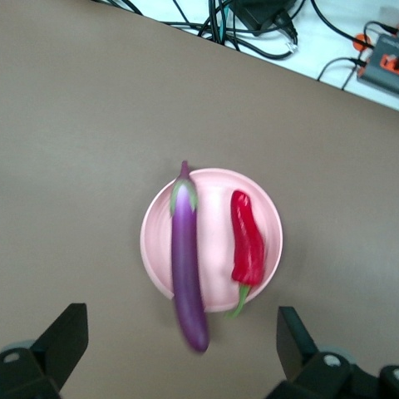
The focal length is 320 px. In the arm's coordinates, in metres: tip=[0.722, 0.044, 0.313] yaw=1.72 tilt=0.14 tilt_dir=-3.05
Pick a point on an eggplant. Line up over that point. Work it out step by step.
Eggplant: pixel (187, 267)
Where the gripper would land: (194, 261)
Gap right in the image ≈ -0.009 m
Gap up in the image ≈ -0.007 m
Image right, in the arm's axes = (cos(yaw), sin(yaw)) = (cos(1.72), sin(1.72)) = (-0.149, 0.989)
Image up, in the arm's axes = (-sin(yaw), cos(yaw)) = (-0.989, -0.149)
Move = gap right × image right + gap up × image up = -0.009 × (-0.149, 0.989) + (-0.007) × (-0.989, -0.149) = (0.008, -0.008) m
Goal = tip + move = (0.722, 0.044) + (0.008, -0.008) = (0.730, 0.036) m
Length of the move = √(0.008² + (-0.008)²) = 0.011 m
Lined up before moving (within 0.02 m)? 0.011 < 0.02, so yes
